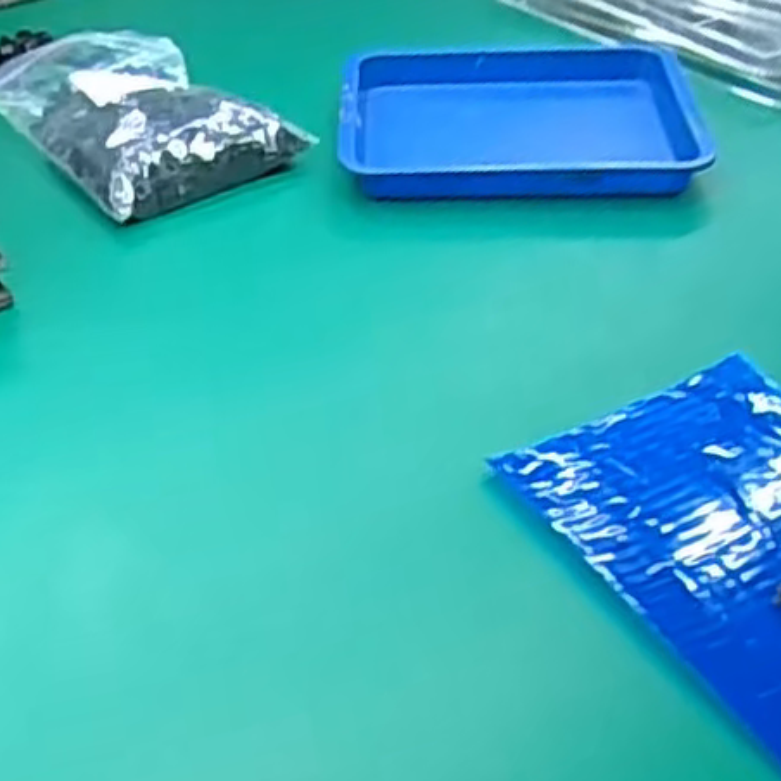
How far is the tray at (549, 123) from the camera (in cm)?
70.4
